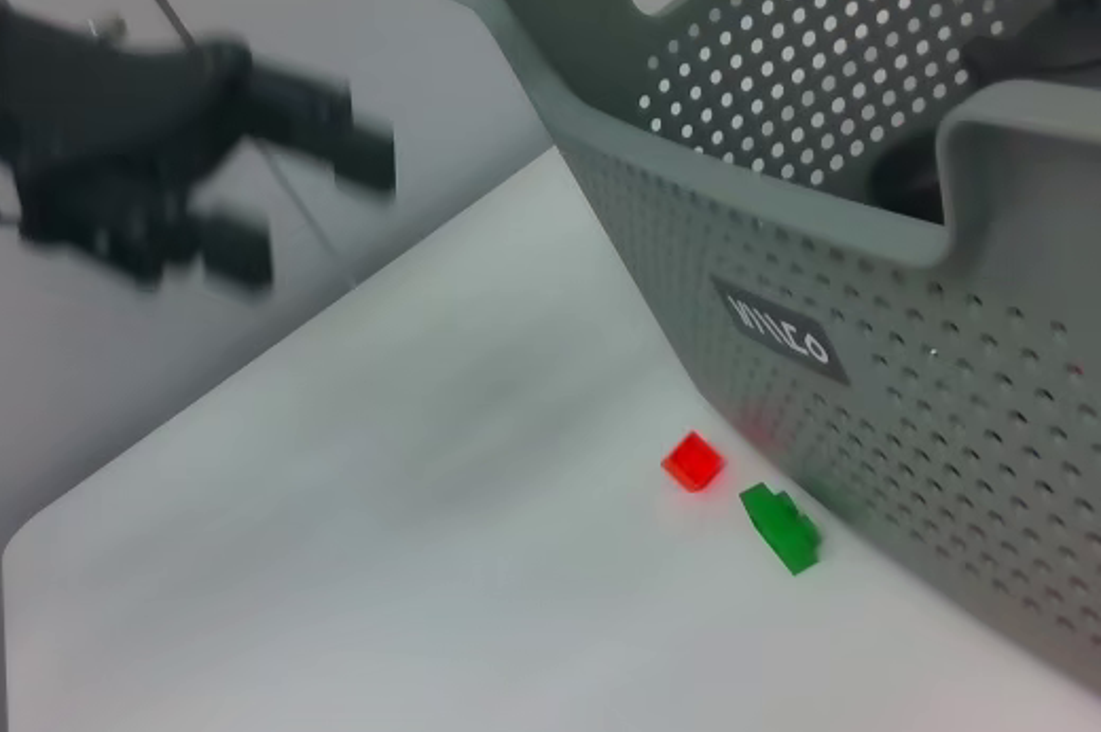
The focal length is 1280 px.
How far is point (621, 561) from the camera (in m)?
0.467
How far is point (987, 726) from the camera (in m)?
0.341
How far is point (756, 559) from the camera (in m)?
0.431
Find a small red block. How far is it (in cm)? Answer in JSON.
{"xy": [693, 464], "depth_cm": 47.3}
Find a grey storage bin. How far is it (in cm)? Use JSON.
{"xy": [905, 360], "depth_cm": 28.4}
